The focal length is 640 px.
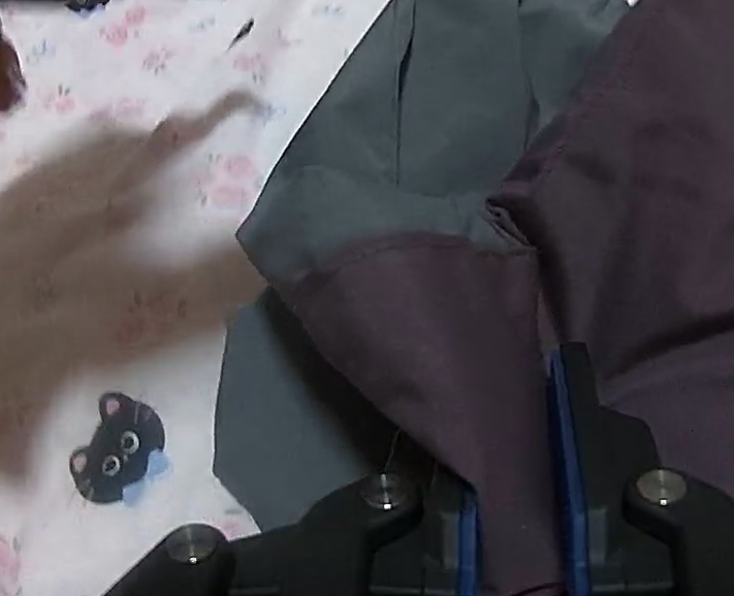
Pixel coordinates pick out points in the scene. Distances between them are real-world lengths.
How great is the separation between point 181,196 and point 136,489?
4.37 inches

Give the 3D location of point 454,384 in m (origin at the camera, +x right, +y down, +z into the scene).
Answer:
(0.012, 0.012, 0.090)

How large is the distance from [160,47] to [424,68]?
0.709 ft

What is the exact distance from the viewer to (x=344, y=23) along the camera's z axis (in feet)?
1.040

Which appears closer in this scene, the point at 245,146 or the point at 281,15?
the point at 245,146

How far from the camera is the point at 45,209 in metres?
0.235

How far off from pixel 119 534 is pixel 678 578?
0.464 ft

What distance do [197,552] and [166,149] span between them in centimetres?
20.6

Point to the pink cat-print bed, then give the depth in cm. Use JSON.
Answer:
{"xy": [144, 89], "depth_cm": 28.5}

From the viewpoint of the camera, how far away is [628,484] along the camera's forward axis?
0.246ft

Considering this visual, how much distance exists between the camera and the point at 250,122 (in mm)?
254

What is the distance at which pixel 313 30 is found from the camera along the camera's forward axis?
313mm

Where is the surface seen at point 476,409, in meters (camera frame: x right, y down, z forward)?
(0.015, 0.016, 0.088)

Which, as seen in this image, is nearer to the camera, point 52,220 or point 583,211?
point 583,211

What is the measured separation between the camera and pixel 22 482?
0.168m

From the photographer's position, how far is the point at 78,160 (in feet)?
0.835

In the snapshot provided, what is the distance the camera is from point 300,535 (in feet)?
0.251

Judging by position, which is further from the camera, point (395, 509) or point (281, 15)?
point (281, 15)
